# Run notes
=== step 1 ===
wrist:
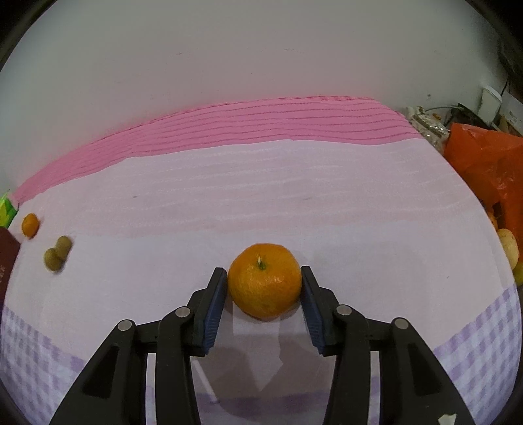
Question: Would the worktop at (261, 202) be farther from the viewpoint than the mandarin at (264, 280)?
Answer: Yes.

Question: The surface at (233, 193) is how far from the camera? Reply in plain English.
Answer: Estimated at 17.6 centimetres.

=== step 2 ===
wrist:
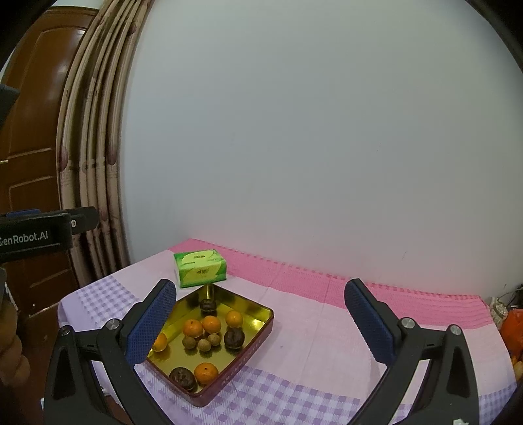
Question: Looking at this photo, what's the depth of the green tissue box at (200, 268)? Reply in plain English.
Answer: Estimated at 49.4 centimetres.

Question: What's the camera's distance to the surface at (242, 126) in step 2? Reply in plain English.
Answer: 59.9 centimetres or so.

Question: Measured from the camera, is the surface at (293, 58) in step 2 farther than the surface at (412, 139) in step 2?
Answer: Yes.

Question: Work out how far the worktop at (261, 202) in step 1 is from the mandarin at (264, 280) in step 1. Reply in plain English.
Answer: Estimated: 8.3 centimetres.

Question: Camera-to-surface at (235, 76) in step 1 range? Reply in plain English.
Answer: It's 28.7 centimetres away.

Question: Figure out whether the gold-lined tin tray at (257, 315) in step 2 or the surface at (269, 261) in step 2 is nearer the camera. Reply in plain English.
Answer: The gold-lined tin tray at (257, 315) in step 2, I think.

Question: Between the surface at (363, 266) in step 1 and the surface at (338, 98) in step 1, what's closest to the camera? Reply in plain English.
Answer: The surface at (363, 266) in step 1 is nearer the lens.

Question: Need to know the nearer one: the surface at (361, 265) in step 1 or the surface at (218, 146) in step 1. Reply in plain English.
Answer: The closer one is the surface at (361, 265) in step 1.

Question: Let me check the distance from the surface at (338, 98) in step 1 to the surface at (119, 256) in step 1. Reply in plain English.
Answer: It comes to 40.2 centimetres.

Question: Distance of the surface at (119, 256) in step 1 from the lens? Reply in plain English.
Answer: Close to 13.9 centimetres.

